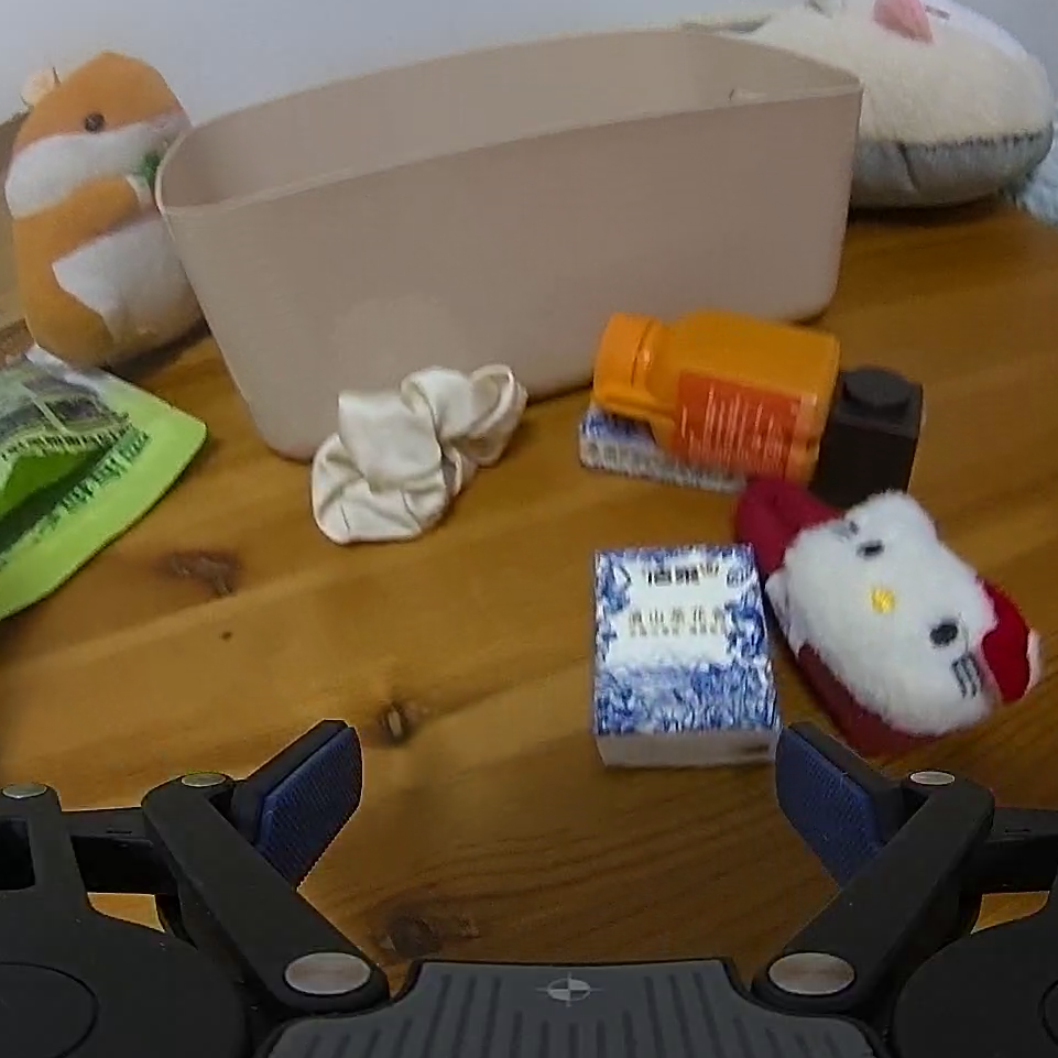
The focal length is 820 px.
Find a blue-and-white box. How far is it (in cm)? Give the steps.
Pixel: (684, 656)
Edges: (592, 661), (770, 652)
Span in pixels = sqrt((770 - 592)**2 + (661 - 652)**2) = 178 px
Physical span ~ 4.7 cm
Distance from the camera = focal length * physical span / span in pixels = 820 * 4.7 / 178 = 21.7 cm
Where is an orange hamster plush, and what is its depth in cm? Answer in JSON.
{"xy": [95, 205], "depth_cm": 32.8}
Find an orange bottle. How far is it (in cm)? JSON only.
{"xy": [717, 392], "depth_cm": 25.5}
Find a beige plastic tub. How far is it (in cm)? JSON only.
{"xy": [530, 194], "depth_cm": 26.5}
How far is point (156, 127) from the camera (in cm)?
34.0
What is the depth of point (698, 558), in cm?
23.5
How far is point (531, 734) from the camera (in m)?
0.224
